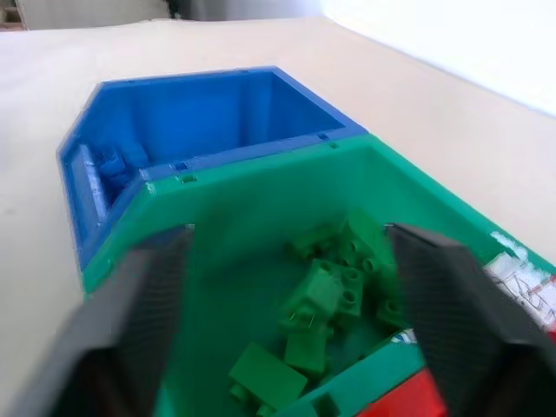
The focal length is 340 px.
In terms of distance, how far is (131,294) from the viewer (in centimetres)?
6.3

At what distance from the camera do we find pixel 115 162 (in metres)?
0.23

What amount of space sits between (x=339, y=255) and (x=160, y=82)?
0.572 ft

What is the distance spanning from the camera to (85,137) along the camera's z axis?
235 millimetres

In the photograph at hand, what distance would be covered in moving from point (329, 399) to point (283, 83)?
0.755ft

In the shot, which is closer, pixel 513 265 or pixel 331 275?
pixel 513 265

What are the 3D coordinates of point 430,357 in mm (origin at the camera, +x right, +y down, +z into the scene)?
(35, 33, 76)

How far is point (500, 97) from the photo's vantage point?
0.49 m

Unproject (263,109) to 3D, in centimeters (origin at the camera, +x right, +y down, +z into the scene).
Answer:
(-0.8, -8.6, 29.8)

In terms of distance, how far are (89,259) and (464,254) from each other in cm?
15.5

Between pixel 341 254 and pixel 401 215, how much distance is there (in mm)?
45

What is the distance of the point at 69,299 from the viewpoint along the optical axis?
20.0 centimetres

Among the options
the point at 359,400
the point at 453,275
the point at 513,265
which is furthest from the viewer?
the point at 513,265

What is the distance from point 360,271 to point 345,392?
0.346 feet

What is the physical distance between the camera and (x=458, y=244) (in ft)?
0.25

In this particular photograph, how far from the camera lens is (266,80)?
0.29 m

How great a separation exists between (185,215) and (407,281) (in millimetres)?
108

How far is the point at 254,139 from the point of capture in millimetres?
311

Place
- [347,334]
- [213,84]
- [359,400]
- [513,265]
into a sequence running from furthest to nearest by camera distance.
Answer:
1. [213,84]
2. [347,334]
3. [513,265]
4. [359,400]

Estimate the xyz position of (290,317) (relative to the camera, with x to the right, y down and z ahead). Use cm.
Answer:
(0.9, 5.7, 17.8)

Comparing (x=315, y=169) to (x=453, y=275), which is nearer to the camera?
(x=453, y=275)

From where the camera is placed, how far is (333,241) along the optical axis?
0.748ft

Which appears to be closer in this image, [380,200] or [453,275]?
[453,275]
